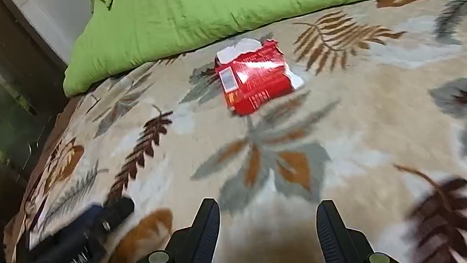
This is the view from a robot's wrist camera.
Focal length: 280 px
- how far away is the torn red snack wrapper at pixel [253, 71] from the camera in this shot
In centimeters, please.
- Somewhere near 31.8 cm.
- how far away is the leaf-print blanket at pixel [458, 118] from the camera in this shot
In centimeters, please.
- Somewhere near 20.2 cm.
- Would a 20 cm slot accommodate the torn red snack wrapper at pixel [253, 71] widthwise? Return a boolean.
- True
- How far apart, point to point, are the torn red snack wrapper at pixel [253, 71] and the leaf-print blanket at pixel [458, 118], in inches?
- 9.0 in or so.
